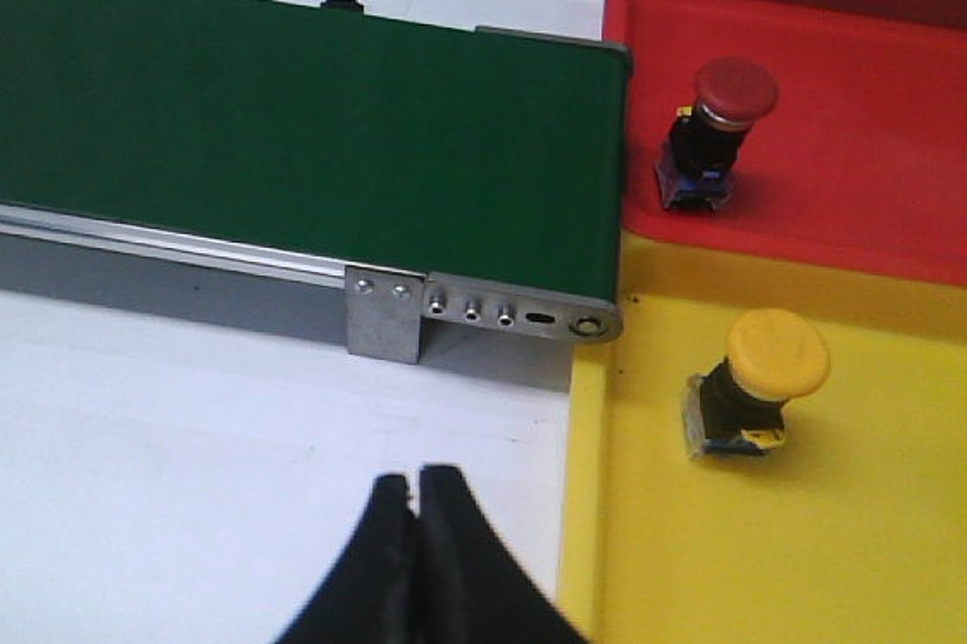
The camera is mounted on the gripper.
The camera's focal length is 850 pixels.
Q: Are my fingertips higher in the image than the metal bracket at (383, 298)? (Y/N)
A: N
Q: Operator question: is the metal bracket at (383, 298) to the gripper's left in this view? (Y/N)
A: Y
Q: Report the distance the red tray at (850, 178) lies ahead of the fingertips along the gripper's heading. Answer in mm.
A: about 369 mm
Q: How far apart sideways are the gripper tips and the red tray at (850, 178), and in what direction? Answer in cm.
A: right: 23.7 cm
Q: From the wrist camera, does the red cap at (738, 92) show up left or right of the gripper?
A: right
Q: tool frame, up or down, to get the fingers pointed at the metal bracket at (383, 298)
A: down
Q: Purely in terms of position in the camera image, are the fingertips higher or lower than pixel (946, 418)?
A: lower
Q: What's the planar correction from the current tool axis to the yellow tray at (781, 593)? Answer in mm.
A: right: 146 mm, then down: 159 mm
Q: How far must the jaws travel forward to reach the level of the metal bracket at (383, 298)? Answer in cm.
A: about 23.6 cm
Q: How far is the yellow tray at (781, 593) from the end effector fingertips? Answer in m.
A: about 0.285 m
